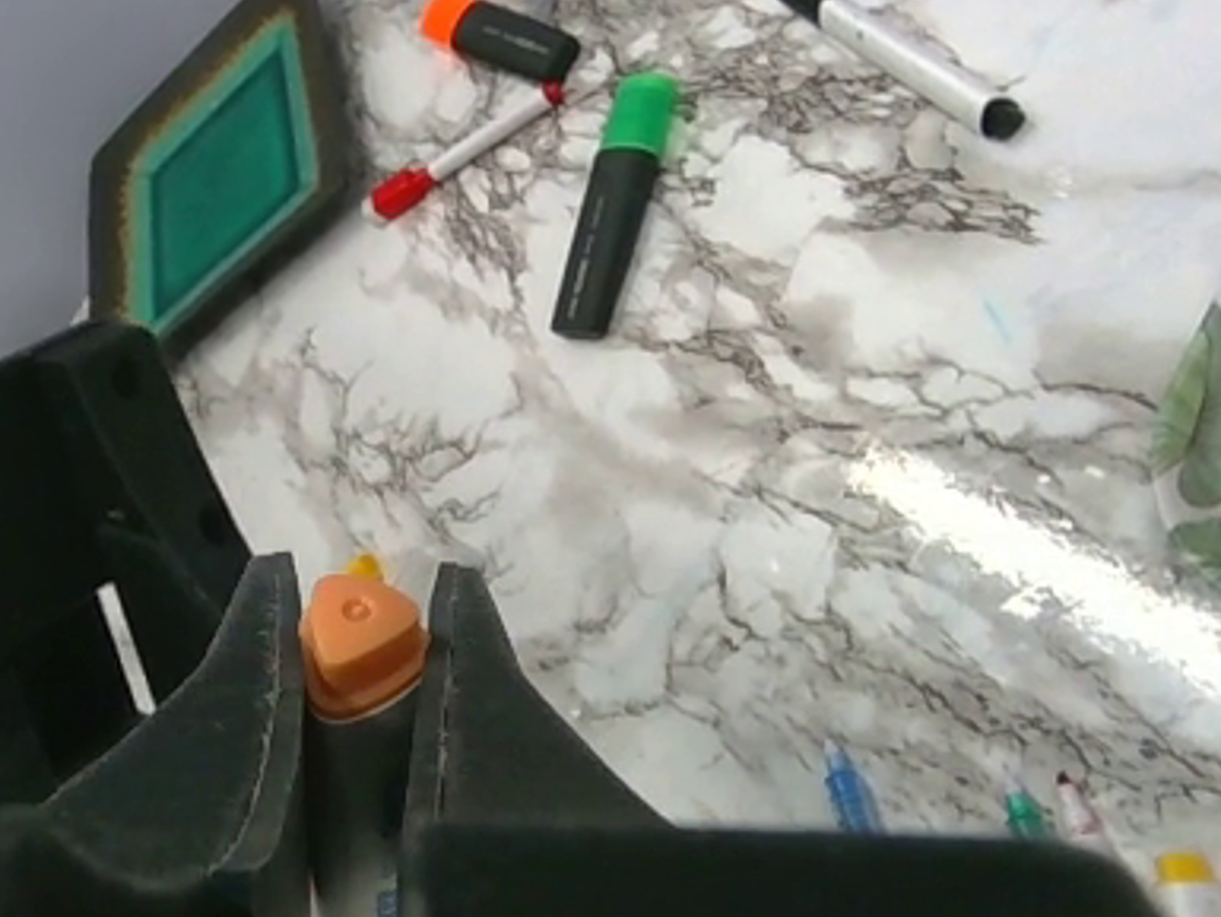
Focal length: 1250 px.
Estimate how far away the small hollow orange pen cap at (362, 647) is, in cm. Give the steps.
Real span ≈ 1.1 cm
Opposite edges: (302, 647), (426, 647)
Apparent span = 426 − 302 = 124 px
Distance = focal length × real span / apparent span = 1250 × 1.1 / 124 = 11.1 cm
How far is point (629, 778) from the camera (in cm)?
38.8
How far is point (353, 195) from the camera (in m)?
0.620
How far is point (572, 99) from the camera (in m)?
0.528
